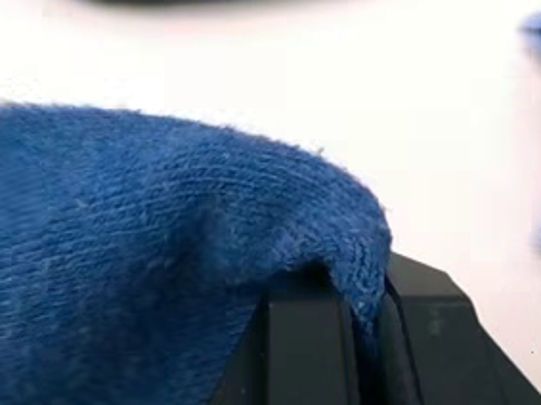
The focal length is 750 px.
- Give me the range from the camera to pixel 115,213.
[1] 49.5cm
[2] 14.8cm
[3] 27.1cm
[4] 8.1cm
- 4
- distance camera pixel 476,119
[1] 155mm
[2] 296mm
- 1
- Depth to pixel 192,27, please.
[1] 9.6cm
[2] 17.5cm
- 2
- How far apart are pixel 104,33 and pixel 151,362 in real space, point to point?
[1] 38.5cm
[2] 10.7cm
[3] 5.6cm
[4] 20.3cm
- 2
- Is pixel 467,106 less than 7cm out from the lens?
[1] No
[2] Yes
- 1
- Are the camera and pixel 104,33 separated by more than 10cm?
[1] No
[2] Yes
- 2
